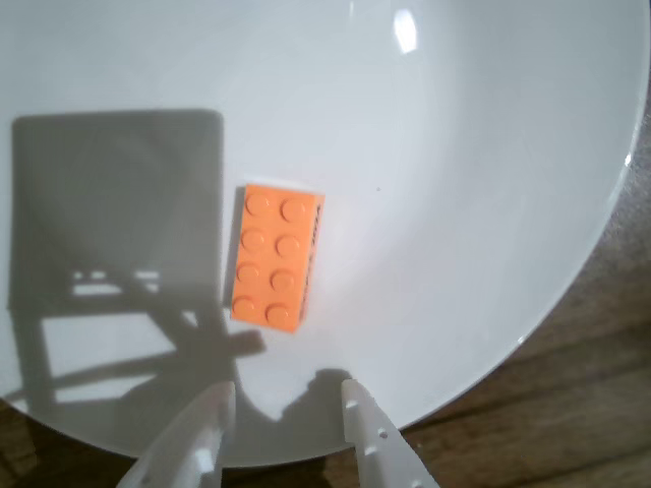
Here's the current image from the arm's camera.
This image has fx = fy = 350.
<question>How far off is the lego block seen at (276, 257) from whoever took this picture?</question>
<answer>9.3 cm.</answer>
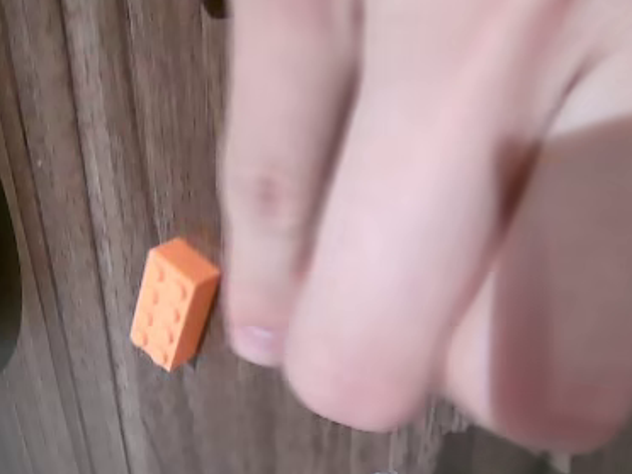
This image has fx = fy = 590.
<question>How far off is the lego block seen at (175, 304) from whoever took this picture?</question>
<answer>15.5 cm.</answer>
